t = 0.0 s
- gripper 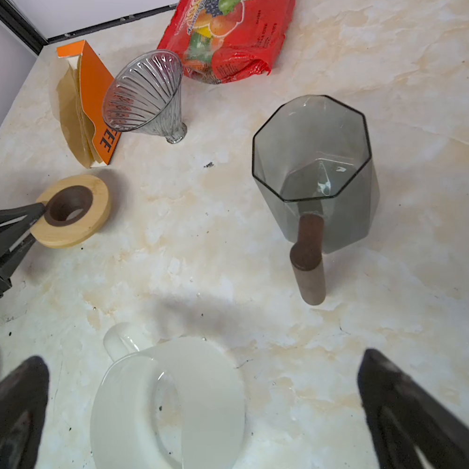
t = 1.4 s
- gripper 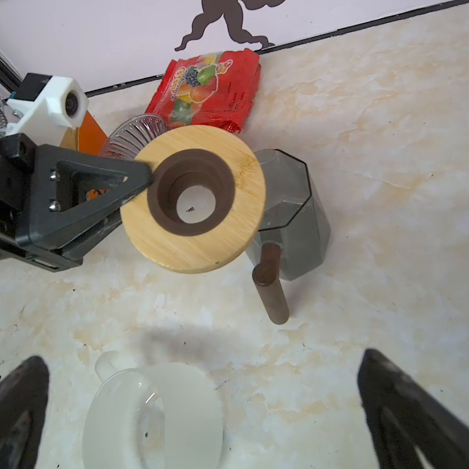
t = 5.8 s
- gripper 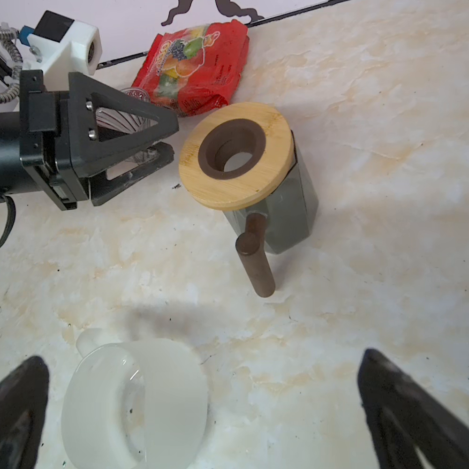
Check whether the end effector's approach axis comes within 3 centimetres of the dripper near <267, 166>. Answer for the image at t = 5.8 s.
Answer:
No.
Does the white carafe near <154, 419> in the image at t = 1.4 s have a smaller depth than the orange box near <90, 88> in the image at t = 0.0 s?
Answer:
Yes.
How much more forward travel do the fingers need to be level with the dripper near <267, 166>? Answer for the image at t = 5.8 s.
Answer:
Approximately 16.2 centimetres.
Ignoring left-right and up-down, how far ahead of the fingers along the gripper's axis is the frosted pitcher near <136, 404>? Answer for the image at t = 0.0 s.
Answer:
Approximately 11.2 centimetres.
